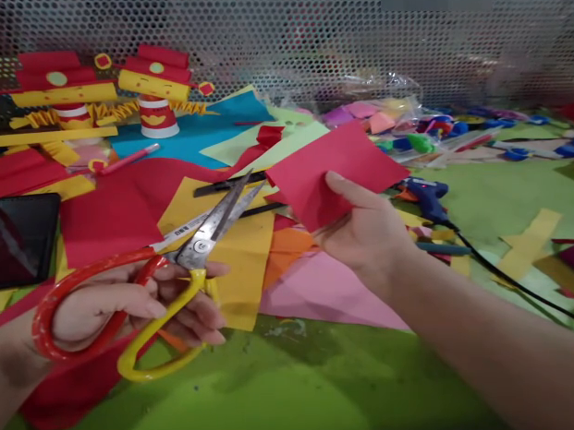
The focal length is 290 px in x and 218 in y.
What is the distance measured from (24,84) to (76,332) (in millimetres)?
457

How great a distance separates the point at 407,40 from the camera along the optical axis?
2.186 ft

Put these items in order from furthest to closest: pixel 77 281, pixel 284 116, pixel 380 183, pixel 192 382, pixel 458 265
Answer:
pixel 284 116 > pixel 458 265 > pixel 380 183 > pixel 192 382 > pixel 77 281

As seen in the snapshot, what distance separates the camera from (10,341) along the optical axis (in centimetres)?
13.2

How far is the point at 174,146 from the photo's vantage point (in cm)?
46.3

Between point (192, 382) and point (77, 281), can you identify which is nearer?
point (77, 281)

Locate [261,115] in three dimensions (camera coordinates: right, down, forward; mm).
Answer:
(-50, -246, 555)

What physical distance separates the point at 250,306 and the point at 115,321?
0.13 m

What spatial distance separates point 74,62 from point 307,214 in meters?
0.42

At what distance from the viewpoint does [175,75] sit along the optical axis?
419 millimetres

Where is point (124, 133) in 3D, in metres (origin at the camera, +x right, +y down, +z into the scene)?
(-0.290, -0.199, 0.474)

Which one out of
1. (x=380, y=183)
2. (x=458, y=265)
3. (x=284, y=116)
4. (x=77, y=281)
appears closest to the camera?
(x=77, y=281)

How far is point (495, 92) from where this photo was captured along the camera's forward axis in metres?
0.82

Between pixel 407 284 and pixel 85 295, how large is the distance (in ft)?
0.73

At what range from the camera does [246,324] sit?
241mm

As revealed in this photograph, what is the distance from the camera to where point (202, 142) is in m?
0.49

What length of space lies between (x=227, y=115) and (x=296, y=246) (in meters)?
0.38

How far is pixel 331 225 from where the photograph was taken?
0.28 meters

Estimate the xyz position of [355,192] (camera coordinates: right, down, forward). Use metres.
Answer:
(0.052, -0.024, 0.257)

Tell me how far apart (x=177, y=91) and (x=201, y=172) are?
0.18 metres

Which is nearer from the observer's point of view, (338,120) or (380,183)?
(380,183)

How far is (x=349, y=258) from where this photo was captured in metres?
0.26

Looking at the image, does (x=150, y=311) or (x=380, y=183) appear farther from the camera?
(x=380, y=183)
